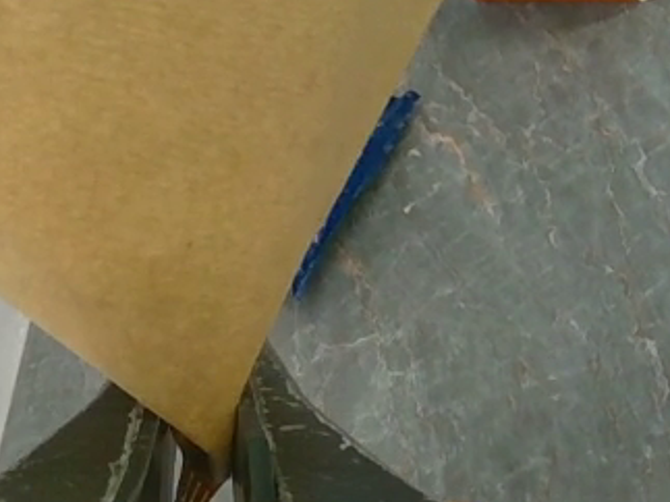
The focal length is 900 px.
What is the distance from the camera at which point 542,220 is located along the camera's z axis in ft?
1.918

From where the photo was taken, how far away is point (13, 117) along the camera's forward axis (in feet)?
0.331

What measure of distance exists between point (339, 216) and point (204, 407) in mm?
540

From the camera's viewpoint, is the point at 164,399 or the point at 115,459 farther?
the point at 164,399

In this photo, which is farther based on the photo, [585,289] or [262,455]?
[585,289]

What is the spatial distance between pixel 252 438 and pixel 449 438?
45.5 centimetres

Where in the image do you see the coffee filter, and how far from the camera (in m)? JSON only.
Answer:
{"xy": [88, 90], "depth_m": 0.103}

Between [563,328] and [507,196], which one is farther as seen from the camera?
[507,196]

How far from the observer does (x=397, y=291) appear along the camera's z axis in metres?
0.612

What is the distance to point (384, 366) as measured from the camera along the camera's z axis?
58.9cm

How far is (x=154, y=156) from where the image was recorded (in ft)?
0.351

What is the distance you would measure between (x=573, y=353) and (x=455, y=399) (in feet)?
0.241

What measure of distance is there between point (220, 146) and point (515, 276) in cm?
48.2

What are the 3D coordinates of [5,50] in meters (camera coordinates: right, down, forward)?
(-0.038, -0.023, 0.099)

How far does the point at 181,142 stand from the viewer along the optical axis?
0.355 feet

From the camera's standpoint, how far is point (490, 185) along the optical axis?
61.7 centimetres

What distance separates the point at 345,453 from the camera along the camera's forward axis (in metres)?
0.094

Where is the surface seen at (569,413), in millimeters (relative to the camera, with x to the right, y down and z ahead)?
(127, 90, 517)
